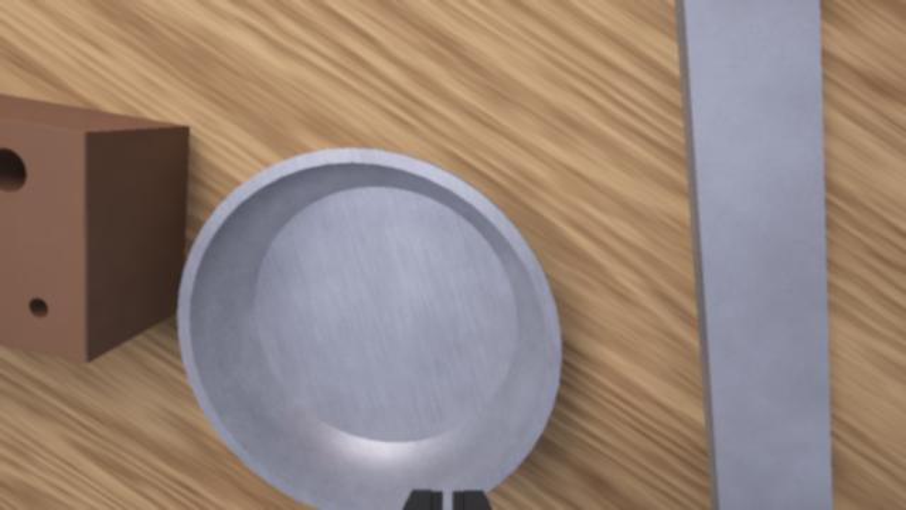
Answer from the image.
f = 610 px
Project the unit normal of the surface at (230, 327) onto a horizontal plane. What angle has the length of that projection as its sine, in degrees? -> 60 deg
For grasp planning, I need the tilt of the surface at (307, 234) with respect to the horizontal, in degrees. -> 0 deg
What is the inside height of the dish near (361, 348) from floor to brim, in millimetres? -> 24 millimetres
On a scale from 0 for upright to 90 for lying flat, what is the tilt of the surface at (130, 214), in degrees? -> 0 deg
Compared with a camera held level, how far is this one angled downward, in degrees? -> 74 deg
